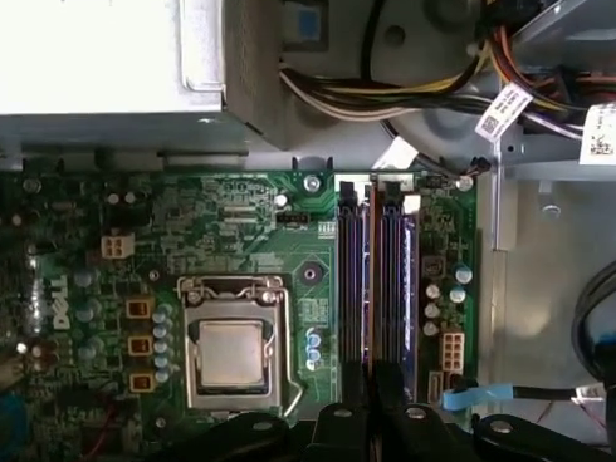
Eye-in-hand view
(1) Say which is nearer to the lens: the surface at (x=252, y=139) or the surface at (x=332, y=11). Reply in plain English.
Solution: The surface at (x=252, y=139) is closer.
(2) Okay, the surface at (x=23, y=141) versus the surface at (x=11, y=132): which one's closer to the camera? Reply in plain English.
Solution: Going with the surface at (x=11, y=132).
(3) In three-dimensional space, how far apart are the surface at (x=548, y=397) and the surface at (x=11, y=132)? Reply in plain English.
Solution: Close to 24.3 centimetres.
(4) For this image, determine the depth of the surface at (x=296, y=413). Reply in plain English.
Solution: Its depth is about 24.7 centimetres.
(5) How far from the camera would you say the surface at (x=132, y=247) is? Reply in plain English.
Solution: 23.8 centimetres.
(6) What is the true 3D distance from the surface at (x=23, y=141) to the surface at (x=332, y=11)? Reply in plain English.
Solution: 14.6 centimetres
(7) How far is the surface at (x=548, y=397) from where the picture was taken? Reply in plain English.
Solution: It's about 23.3 centimetres away.
